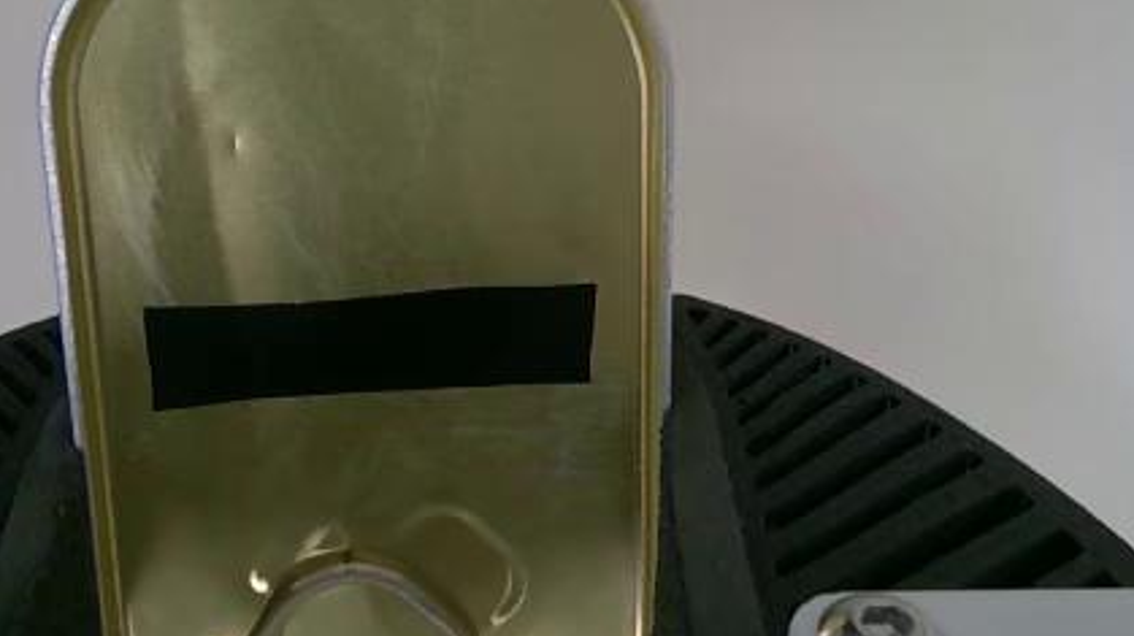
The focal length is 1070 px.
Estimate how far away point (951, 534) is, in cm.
7.9
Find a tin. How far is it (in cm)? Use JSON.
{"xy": [355, 128], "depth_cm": 9.5}
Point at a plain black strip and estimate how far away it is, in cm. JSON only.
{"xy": [447, 336], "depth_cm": 9.9}
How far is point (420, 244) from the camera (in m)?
0.097
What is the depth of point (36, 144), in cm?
23.5
